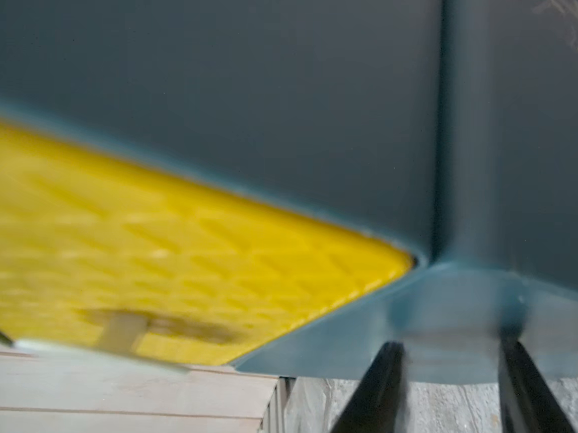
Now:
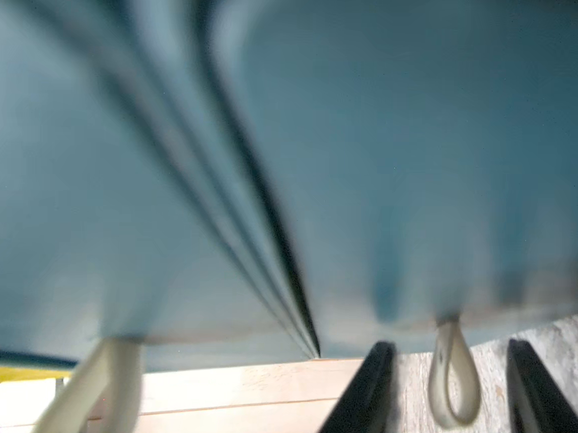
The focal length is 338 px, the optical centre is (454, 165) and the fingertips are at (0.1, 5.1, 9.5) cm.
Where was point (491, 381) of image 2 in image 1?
[485, 411]
